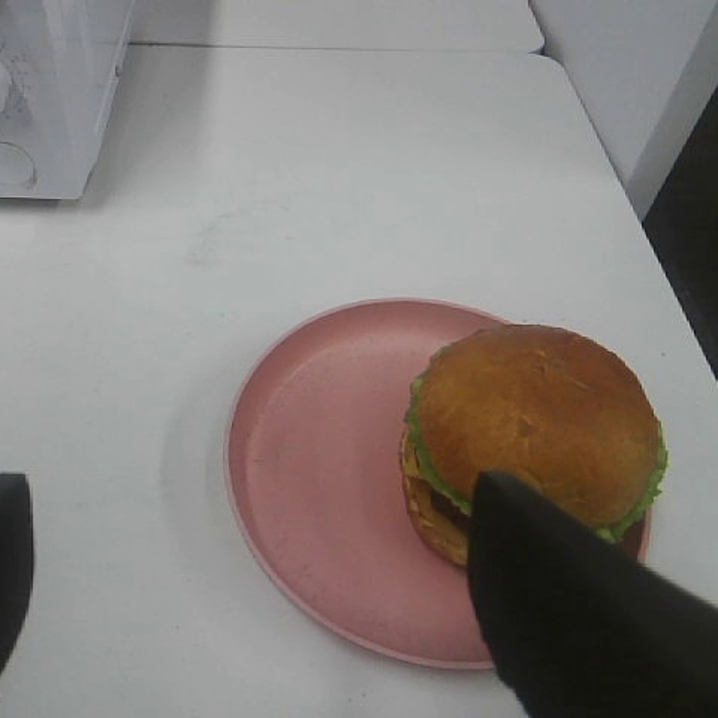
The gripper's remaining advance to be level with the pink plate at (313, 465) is 234 millimetres.
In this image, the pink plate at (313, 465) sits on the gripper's right.
